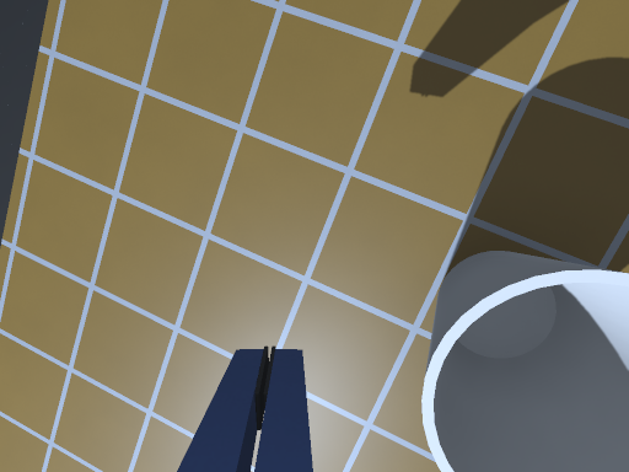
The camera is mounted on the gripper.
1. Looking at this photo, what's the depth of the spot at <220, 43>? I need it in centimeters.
18.4 cm
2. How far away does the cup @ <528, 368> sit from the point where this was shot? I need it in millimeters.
161 mm
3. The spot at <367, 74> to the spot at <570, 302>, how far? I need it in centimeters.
12.8 cm
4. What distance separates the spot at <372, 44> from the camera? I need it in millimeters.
169 mm
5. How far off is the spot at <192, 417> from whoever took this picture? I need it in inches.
8.6 in
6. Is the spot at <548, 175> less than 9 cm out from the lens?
no
